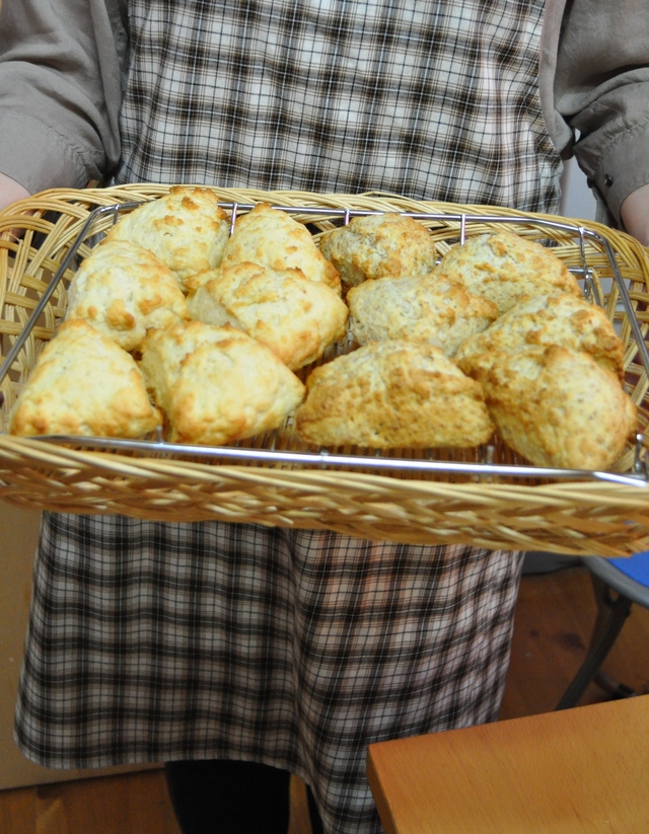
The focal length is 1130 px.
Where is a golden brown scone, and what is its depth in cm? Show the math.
Pixel: (393, 399)
Edges: (306, 397), (483, 403)
Size in pixels = sqrt((483 - 306)**2 + (403 - 397)**2) = 177 px
Actual size ~ 8.8 cm
Distance = focal length * actual size / size in pixels = 1130 * 8.8 / 177 = 56.2 cm
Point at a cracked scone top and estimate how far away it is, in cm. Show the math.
Pixel: (547, 331)
Edges: (459, 346), (614, 329)
Size in pixels = sqrt((614 - 459)**2 + (346 - 329)**2) = 156 px
Actual size ~ 8.1 cm
Distance = focal length * actual size / size in pixels = 1130 * 8.1 / 156 = 58.7 cm
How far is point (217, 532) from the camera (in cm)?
76.1
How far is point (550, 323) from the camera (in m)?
0.587
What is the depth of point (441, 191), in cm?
75.5
